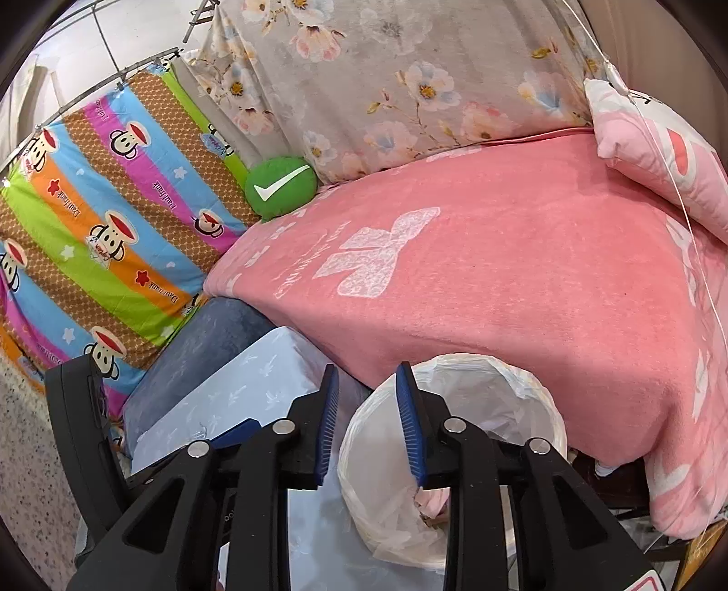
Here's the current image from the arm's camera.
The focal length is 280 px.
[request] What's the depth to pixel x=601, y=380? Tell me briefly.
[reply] Maybe 8.2 in.
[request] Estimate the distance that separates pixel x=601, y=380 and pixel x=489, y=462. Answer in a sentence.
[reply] That's roughly 10.3 in.
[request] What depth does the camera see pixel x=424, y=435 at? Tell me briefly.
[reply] Maybe 3.2 in.
